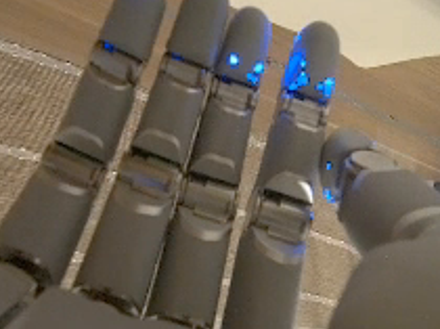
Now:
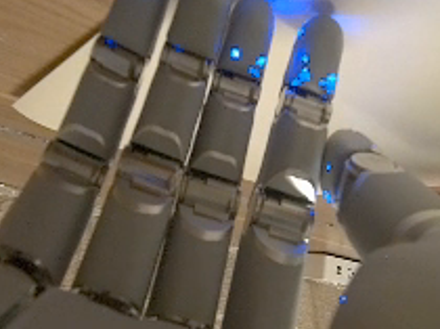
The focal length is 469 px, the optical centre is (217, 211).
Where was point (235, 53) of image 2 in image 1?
moved
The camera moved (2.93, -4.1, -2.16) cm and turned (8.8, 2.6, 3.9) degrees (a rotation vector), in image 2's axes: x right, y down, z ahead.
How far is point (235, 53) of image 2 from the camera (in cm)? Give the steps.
In image 1: it moved, so can't triangulate
Depth by eye ≈ 12.1 cm
